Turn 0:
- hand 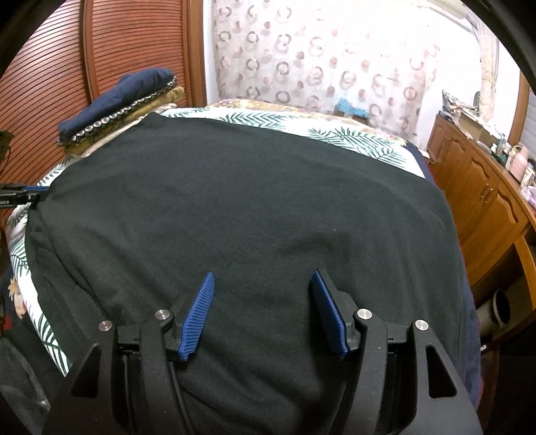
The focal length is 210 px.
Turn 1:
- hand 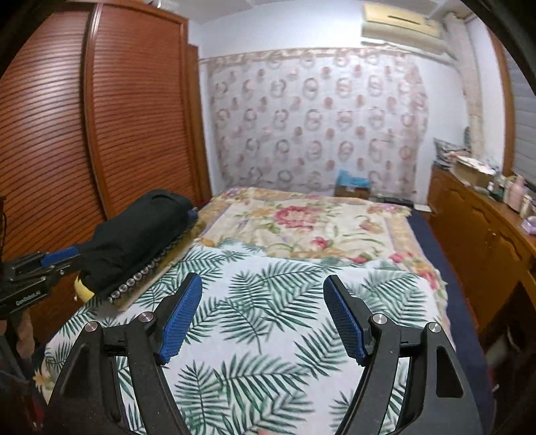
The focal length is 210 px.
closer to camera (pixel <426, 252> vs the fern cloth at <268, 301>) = the fern cloth at <268, 301>
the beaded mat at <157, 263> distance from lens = 0.375 m
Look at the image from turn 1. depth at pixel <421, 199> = 1.683 m
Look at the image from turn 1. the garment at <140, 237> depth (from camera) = 0.324 m
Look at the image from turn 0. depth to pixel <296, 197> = 0.163 m
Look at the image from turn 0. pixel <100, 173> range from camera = 0.195 m
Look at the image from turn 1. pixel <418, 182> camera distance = 1.645 m
